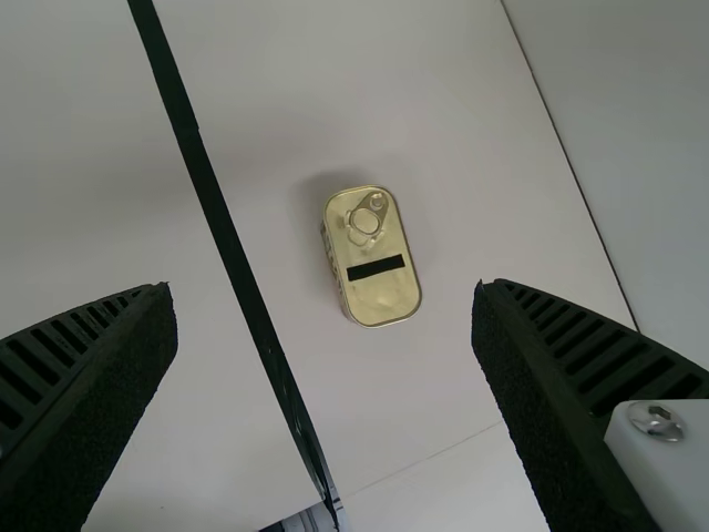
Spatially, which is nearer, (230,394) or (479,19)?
(230,394)

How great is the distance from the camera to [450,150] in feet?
1.259

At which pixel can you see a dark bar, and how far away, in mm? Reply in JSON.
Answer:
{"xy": [376, 267], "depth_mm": 314}

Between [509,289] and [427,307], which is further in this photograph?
[427,307]

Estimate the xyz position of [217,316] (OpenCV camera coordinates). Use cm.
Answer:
(-10.7, 4.0, 33.7)

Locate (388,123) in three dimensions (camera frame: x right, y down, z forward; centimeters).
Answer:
(2.9, -12.3, 37.6)

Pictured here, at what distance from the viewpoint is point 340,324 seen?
352 millimetres

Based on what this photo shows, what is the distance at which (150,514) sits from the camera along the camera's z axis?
12.38 inches

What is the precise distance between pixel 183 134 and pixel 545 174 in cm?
31.7

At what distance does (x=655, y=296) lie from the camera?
364 millimetres

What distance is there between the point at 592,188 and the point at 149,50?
0.396 meters

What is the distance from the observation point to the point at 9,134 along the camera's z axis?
326mm

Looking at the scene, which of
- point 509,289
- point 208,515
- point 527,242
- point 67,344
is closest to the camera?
point 67,344

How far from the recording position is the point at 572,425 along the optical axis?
0.066 m

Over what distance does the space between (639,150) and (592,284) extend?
123 mm

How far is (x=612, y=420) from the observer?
0.207 feet

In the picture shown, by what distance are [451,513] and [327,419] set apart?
12.9cm

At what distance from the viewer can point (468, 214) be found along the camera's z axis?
1.247ft
